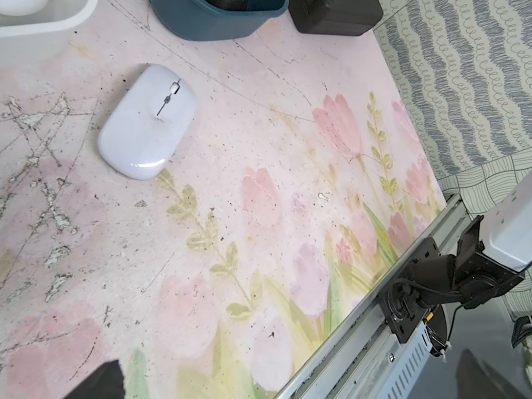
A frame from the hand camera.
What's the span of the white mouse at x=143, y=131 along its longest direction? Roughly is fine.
0.10 metres

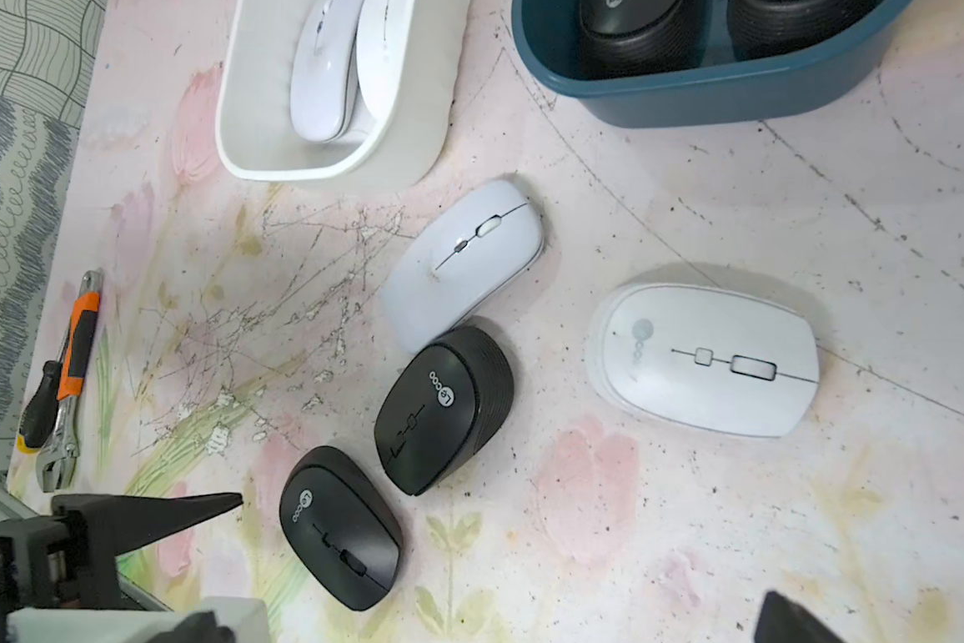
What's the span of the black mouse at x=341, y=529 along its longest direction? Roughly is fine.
0.09 metres

